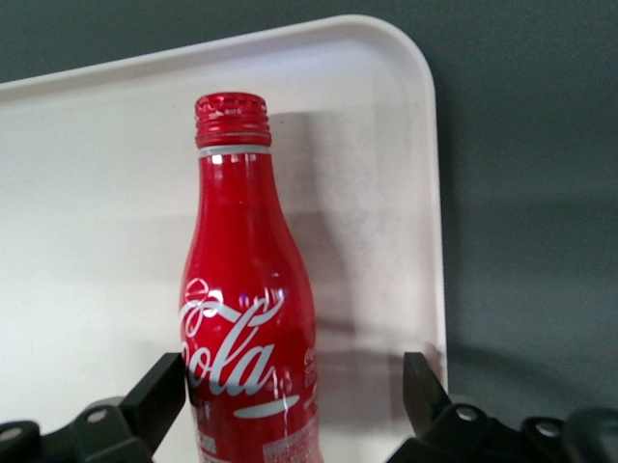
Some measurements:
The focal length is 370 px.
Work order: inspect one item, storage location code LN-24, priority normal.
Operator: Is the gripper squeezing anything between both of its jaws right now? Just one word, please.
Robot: No
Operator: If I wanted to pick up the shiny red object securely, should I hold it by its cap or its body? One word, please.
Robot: Body
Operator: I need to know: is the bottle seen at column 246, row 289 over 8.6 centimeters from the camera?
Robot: Yes
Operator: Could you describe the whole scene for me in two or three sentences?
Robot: A shiny red Coca-Cola bottle with a red screw cap lies on a white tray with rounded corners and a raised rim. The tray rests on a dark grey-green surface. Two black gripper jaws reach in from the bottom of the view, one on either side of the bottle.
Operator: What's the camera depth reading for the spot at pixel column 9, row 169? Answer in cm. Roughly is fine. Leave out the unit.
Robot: 21
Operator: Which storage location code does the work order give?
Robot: The storage location code is LN-24.
